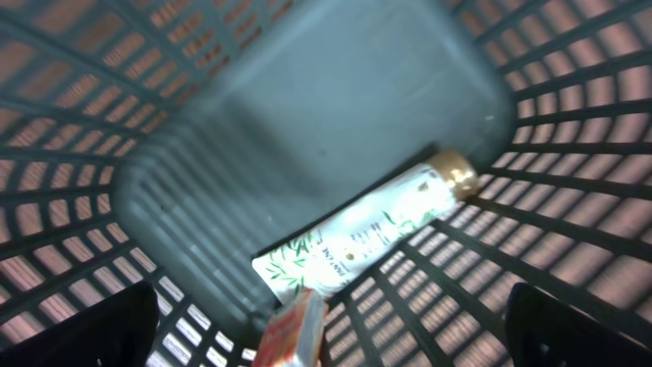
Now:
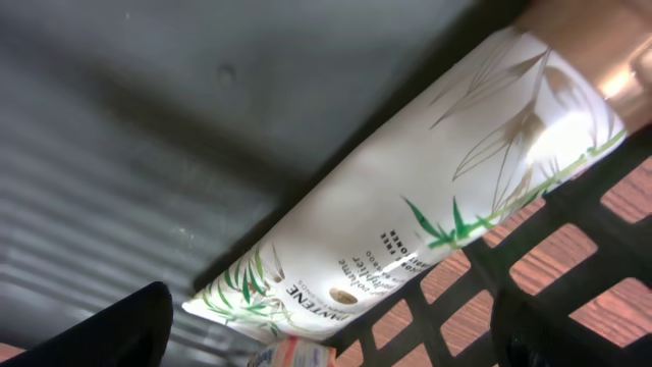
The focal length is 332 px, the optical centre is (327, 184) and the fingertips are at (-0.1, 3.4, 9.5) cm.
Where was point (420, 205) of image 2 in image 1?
[388, 213]
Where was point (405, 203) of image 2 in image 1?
[383, 213]
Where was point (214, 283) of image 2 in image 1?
[279, 247]
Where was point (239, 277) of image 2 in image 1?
[296, 243]
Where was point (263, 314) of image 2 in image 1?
[302, 266]
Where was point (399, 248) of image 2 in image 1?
[378, 229]
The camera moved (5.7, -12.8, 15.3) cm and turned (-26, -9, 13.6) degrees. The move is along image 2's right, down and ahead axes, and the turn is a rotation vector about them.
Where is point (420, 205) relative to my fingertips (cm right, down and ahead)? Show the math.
Same point in image 1: (388, 213)
Lens distortion: small
With the camera's turn undone = (388, 213) rotated by (26, 9, -13.6) degrees = (438, 31)
Shift in y = 31 - 205 = -174 px
Pixels from centre = 31 - 184 = -153 px
Depth = (focal length · move down - pixels from centre · move ahead) / shift = (332 · (-12.8) - (-153) · 15.3) / (-174) = (-4249.6 - (-2340.9)) / (-174) = -1908.7 / (-174) = 11.0 cm
Right of the camera = (x - centre x) · depth / focal length = (420 - 327) · 11.0 / 332 = 3.1 cm
Down from the camera = (y - centre y) · depth / focal length = (205 - 184) · 11.0 / 332 = 0.7 cm
Offset = (right, down, depth) - fingertips = (3.1, 0.7, 11.0) - (-0.1, 3.4, 9.5) = (3.2, -2.7, 1.5) cm
If I closed now, would that point be between the fingertips? no
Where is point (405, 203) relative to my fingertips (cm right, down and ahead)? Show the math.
Same point in image 1: (383, 213)
Lens distortion: small
With the camera's turn undone = (383, 213) rotated by (26, 9, -13.6) degrees = (432, 32)
Shift in y = 32 - 203 = -171 px
Pixels from centre = 32 - 184 = -152 px
Depth = (focal length · move down - pixels from centre · move ahead) / shift = (332 · (-12.8) - (-152) · 15.3) / (-171) = (-4249.6 - (-2325.6)) / (-171) = -1924 / (-171) = 11.3 cm
Right of the camera = (x - centre x) · depth / focal length = (405 - 327) · 11.3 / 332 = 2.7 cm
Down from the camera = (y - centre y) · depth / focal length = (203 - 184) · 11.3 / 332 = 0.6 cm
Offset = (right, down, depth) - fingertips = (2.7, 0.6, 11.3) - (-0.1, 3.4, 9.5) = (2.8, -2.8, 1.8) cm
If I closed now, would that point be between the fingertips? no
